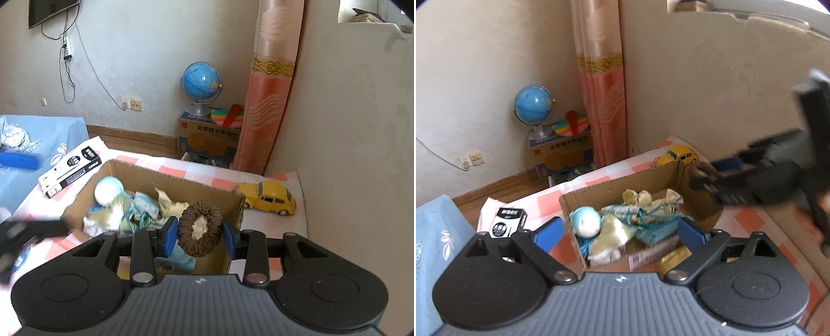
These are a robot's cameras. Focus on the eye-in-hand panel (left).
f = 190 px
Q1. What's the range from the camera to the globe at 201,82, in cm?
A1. about 83.9 centimeters

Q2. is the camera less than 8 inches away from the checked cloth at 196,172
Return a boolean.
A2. false

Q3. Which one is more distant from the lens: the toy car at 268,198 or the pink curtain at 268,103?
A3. the pink curtain

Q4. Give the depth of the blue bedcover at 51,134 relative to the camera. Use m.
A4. about 0.625 meters

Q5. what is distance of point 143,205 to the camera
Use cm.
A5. about 25.2 centimeters

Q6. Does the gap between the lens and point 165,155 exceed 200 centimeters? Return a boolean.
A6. false

